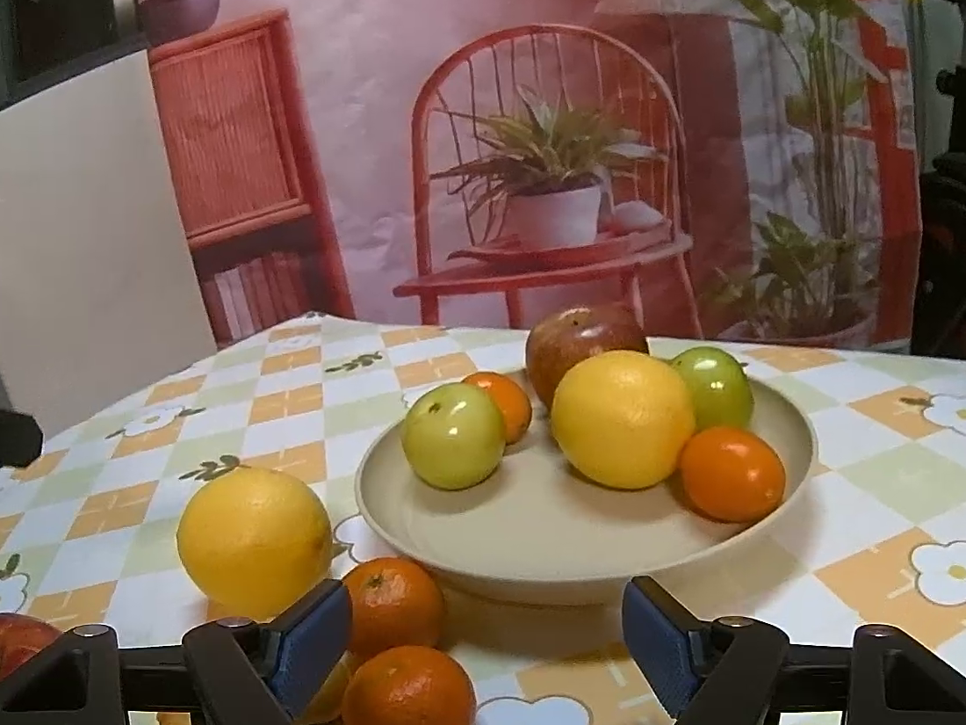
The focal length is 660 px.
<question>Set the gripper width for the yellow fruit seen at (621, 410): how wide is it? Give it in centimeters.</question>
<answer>About 5.8 cm.</answer>
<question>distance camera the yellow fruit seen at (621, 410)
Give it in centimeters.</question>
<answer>About 25.1 cm.</answer>
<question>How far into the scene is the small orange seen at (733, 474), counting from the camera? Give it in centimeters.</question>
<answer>About 22.6 cm.</answer>
